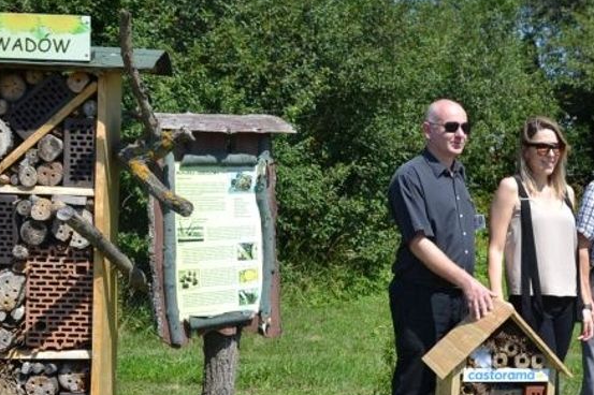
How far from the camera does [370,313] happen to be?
1100 cm

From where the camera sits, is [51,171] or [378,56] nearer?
[51,171]

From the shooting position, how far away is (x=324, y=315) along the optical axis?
10903 millimetres

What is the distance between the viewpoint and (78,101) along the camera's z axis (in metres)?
4.51

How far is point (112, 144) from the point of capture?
463 centimetres

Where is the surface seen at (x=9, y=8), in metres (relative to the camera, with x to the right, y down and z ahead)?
(-2.88, -1.90, 10.62)

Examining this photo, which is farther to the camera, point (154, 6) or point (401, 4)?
point (401, 4)

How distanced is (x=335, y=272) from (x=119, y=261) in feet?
25.9

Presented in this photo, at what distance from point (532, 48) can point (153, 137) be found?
62.2 ft

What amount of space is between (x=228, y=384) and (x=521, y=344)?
1.41 metres

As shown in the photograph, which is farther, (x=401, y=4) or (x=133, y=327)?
(x=401, y=4)

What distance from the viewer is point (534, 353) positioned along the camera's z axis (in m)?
4.59

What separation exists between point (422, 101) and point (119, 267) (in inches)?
352

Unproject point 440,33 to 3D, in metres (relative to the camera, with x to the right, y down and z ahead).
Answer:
(2.22, -2.53, 15.49)

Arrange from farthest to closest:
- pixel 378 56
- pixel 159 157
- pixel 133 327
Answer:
1. pixel 378 56
2. pixel 133 327
3. pixel 159 157

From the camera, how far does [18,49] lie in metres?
4.39

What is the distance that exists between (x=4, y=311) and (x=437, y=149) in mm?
2134

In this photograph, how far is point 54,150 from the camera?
14.8 feet

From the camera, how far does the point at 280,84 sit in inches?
448

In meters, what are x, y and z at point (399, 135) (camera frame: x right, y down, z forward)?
(1.26, -0.76, 12.35)

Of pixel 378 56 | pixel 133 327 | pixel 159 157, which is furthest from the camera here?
pixel 378 56

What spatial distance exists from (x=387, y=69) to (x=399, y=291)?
741cm

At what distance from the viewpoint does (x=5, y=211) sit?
4.52 meters
